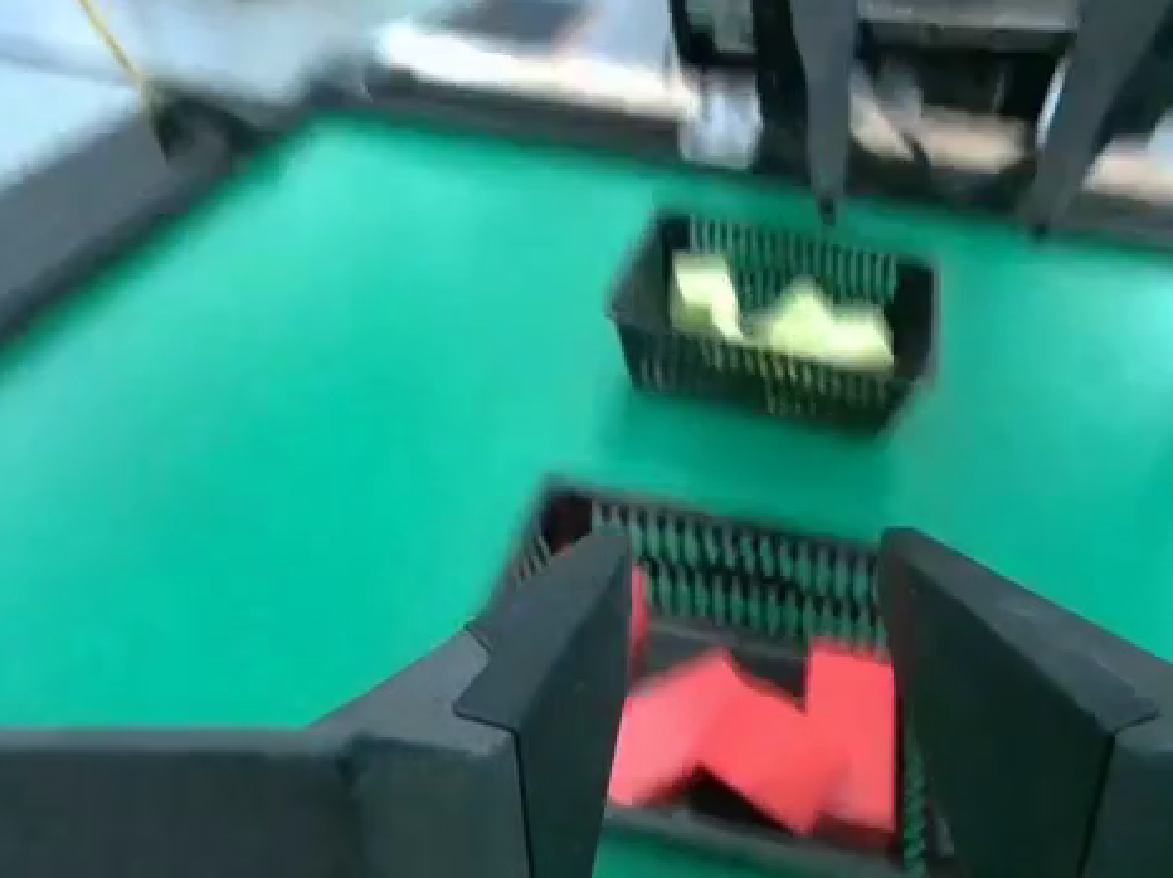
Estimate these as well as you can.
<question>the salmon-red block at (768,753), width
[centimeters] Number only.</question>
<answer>4.2</answer>
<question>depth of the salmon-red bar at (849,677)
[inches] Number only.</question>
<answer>11.7</answer>
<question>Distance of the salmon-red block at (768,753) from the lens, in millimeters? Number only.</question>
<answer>267</answer>
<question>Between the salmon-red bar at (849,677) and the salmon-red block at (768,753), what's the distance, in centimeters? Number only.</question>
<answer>4.7</answer>
